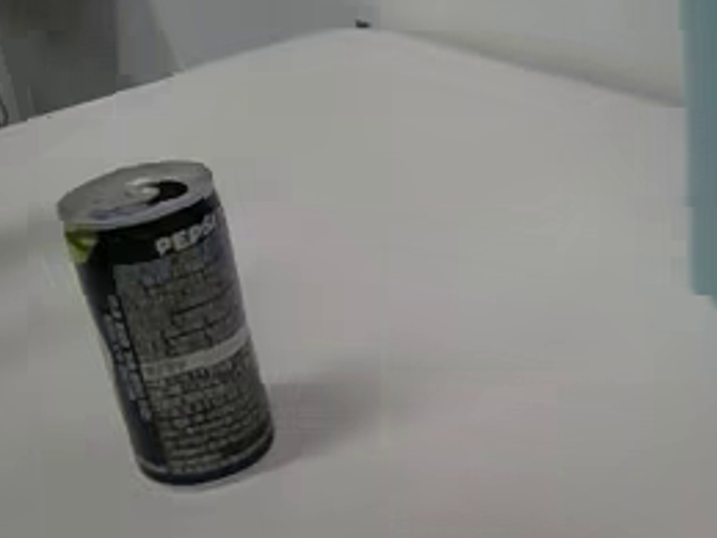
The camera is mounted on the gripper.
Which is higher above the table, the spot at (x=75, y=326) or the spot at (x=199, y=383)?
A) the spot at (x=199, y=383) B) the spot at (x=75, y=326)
A

